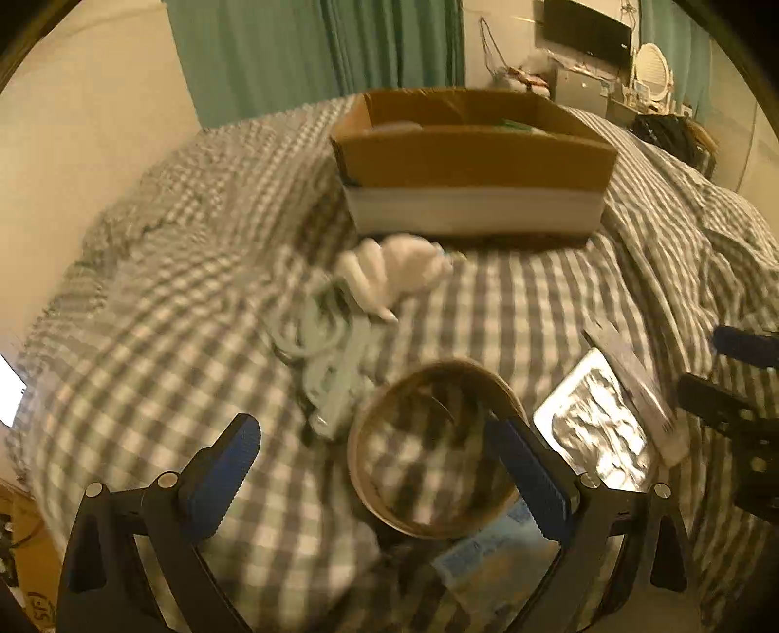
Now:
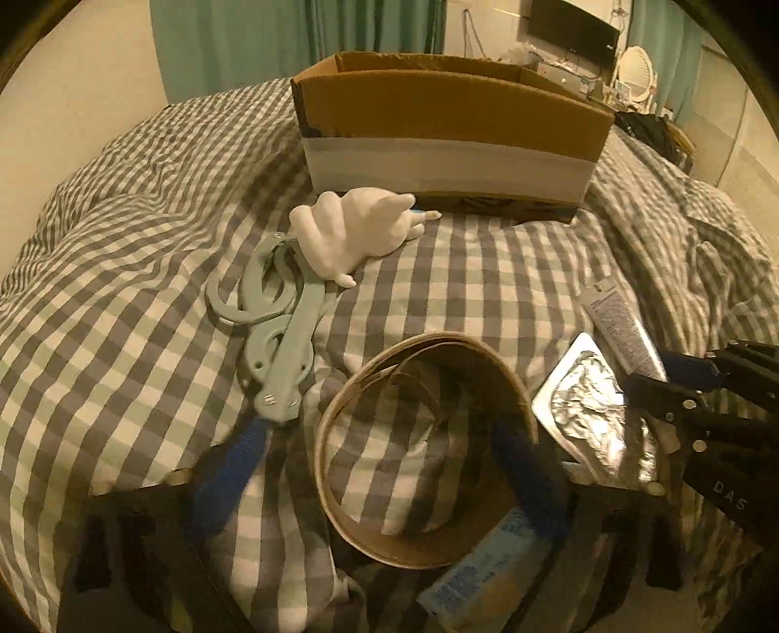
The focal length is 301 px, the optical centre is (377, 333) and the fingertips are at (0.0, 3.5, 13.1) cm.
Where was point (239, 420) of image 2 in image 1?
[300, 434]
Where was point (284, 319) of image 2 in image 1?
[336, 354]
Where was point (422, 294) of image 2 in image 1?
[450, 327]
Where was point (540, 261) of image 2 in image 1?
[552, 292]
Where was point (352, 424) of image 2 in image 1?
[393, 433]
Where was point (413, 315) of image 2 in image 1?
[442, 345]
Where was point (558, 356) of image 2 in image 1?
[563, 376]
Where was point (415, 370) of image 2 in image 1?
[442, 391]
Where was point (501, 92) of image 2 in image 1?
[518, 142]
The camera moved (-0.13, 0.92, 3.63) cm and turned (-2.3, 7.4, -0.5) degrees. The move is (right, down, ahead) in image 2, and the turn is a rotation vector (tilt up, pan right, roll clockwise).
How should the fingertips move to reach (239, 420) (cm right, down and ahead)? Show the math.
Match in image 1: (300, 434)
Lens distortion: too large to triangulate
Depth ≈ 12.1 cm
Right of the camera ≈ -6.2 cm
Down from the camera ≈ 3.9 cm
From the fingertips = (right, down, depth) - fingertips = (-6.2, 3.9, 12.1) - (0.0, 3.5, 13.1) = (-6.2, 0.4, -1.0) cm
Between the fingers? no
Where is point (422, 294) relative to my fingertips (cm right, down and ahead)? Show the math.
Match in image 1: (450, 327)
Lens distortion: small
With the camera's turn undone = (450, 327) rotated by (2.3, -7.4, 0.5) degrees = (410, 316)
Shift in y = 316 - 294 = 22 px
Pixels from centre = 316 - 333 = -17 px
Depth = (focal length × move down - pixels from centre × move ahead) / shift = (301 × 0.92 - (-17) × 3.63) / 22 = (276.92 - (-61.71)) / 22 = 338.63 / 22 = 15.4 cm
Right of the camera = (x - centre x) × depth / focal length = (422 - 377) × 15.4 / 301 = 2.3 cm
Down from the camera = (y - centre y) × depth / focal length = (294 - 333) × 15.4 / 301 = -2.0 cm
From the fingertips = (right, down, depth) - fingertips = (2.3, -2.0, 15.4) - (0.0, 3.5, 13.1) = (2.3, -5.5, 2.3) cm
Between the fingers? no
